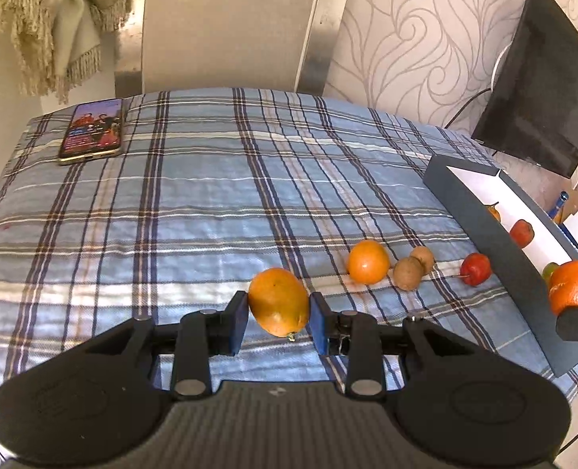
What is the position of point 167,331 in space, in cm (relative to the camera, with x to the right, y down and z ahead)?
(-3.9, 3.1, 8.7)

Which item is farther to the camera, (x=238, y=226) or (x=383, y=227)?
(x=383, y=227)

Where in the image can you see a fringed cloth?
(53, 28)

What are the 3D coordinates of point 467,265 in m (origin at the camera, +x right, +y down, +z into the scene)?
(0.160, 0.028, 0.231)

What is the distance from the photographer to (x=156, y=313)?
162mm

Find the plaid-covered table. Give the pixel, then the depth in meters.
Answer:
(200, 203), 0.240 meters

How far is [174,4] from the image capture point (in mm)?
347

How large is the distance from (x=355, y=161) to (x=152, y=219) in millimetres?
243

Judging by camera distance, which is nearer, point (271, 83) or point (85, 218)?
point (85, 218)

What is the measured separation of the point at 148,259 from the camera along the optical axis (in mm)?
188

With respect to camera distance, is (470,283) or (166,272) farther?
(470,283)

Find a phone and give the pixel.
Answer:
(93, 131)

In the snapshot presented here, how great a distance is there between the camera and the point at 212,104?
36.7cm

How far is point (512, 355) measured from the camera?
6.92 inches

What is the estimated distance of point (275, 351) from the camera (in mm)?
160

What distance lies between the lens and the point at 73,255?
17.3 centimetres

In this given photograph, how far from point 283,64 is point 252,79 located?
63 mm

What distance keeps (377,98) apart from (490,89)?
1.073 ft

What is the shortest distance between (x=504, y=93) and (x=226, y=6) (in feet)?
2.236

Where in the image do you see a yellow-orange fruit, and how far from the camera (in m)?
(279, 301), 0.139 m

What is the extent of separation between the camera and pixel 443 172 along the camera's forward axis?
322 millimetres

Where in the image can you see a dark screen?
(535,99)

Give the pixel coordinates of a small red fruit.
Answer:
[475,269]
